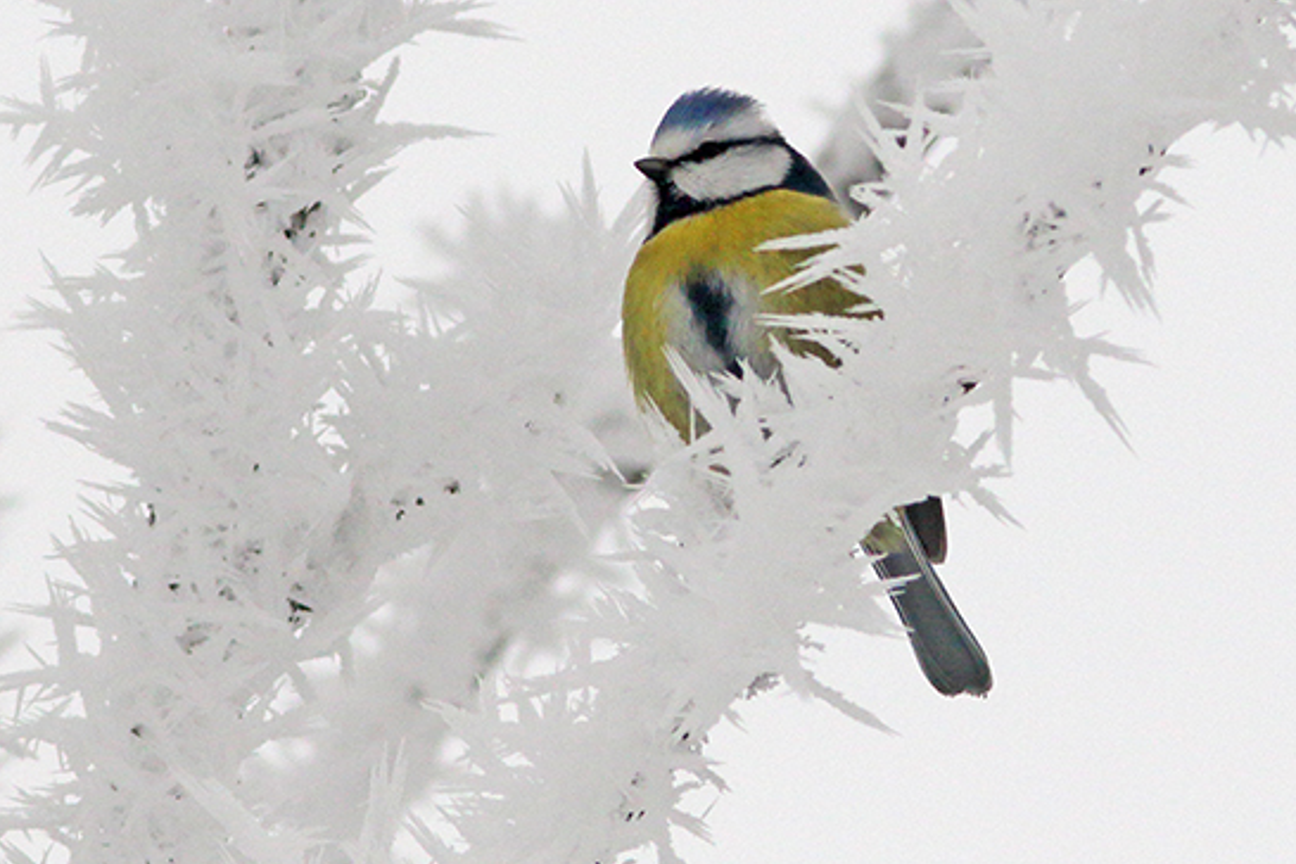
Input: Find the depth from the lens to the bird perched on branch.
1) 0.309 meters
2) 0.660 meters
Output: 2
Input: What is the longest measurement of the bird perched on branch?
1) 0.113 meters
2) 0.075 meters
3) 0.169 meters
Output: 1
